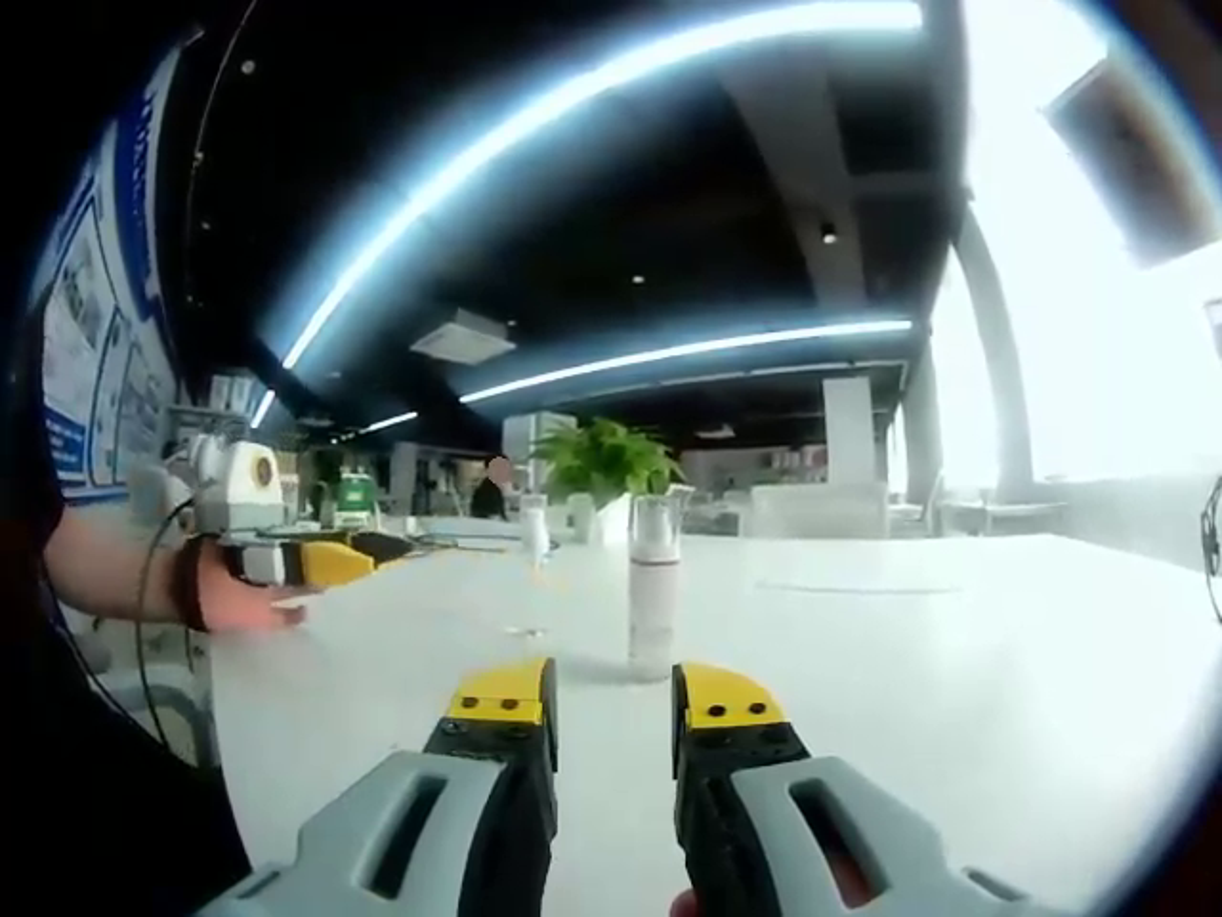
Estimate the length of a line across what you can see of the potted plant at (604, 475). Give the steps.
Physical size ≈ 26.0 cm
Edge pixels: (567, 499), (658, 443)
Size in pixels = √((658 − 567)² + (499 − 443)²) = 107 px
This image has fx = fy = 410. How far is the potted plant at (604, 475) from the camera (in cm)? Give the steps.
Depth = focal length × physical size / size in pixels = 410 × 26.0 / 107 = 99.6 cm
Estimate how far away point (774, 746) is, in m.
0.062
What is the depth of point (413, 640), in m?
0.275
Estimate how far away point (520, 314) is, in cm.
357.8
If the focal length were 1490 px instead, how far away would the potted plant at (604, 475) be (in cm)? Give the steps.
Depth = focal length × physical size / size in pixels = 1490 × 26.0 / 107 = 362.1 cm
